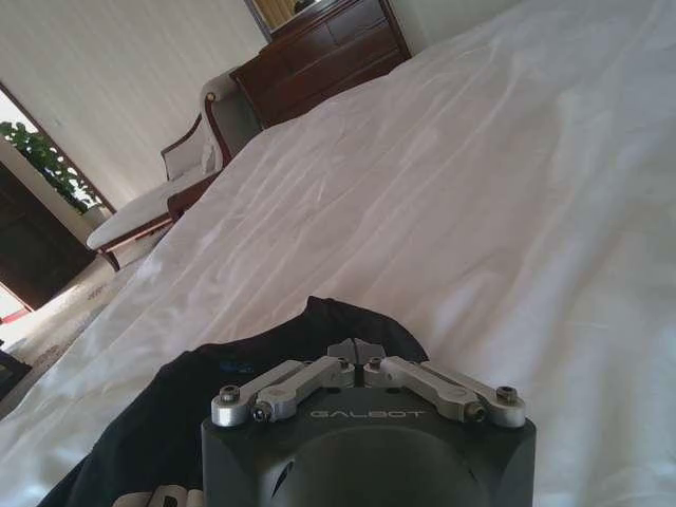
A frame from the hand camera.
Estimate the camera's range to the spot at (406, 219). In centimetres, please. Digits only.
50.6
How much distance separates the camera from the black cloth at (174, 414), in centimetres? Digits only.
35.8
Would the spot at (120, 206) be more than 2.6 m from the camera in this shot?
Yes
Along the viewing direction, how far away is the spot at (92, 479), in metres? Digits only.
0.304
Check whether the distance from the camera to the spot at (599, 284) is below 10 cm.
No
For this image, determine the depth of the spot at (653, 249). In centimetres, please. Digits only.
29.8
